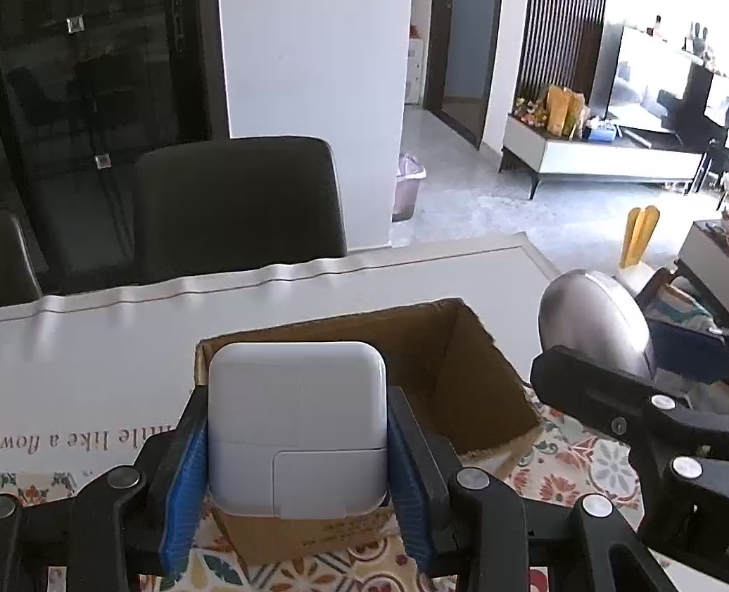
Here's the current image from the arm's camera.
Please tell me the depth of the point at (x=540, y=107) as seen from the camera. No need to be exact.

Roughly 2.16 metres.

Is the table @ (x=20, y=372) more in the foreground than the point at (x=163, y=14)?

Yes

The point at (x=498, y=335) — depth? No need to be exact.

0.55 metres or so.

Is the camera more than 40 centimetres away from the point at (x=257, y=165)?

Yes

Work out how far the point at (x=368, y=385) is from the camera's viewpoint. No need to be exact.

That's 0.10 metres.

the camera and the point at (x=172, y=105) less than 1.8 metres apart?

Yes

